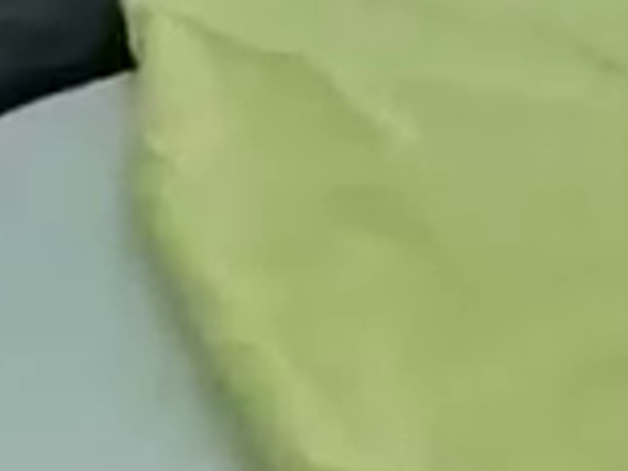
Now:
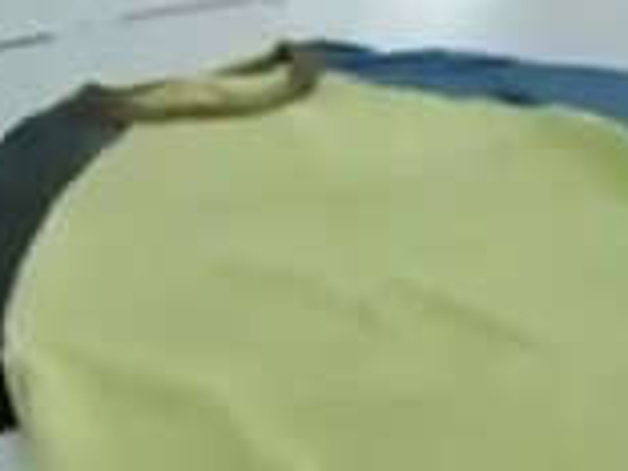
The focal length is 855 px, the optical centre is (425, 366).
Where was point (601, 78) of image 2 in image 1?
out of view
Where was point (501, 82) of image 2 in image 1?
out of view
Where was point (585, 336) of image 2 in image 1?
out of view
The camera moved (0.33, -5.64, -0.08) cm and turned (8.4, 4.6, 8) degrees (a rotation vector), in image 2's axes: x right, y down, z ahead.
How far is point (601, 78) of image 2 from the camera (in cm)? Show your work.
Match in image 1: out of view, so can't triangulate
Depth ≈ 49.0 cm
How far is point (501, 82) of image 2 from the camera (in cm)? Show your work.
Match in image 1: out of view, so can't triangulate
Depth ≈ 45.4 cm
